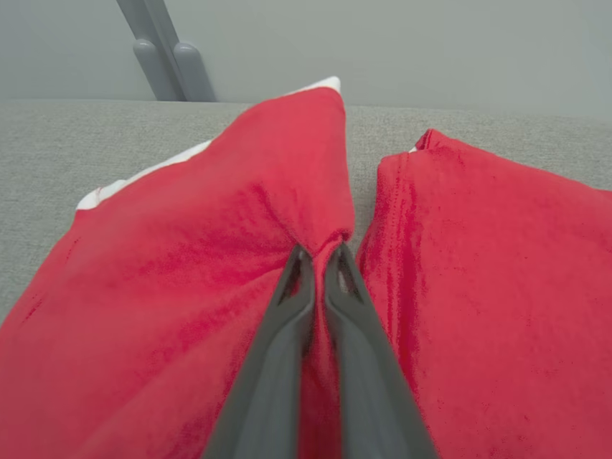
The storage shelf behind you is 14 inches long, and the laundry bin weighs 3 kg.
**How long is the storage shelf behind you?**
The storage shelf behind me is 14 inches long.

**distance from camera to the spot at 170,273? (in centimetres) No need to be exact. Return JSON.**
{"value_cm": 13}

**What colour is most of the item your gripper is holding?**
Red

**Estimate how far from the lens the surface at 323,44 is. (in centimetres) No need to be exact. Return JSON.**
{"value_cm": 51}

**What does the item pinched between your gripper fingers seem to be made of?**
Soft fabric

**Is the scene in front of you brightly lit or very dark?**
Brightly lit

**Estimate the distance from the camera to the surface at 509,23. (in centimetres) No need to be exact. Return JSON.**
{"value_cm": 45}

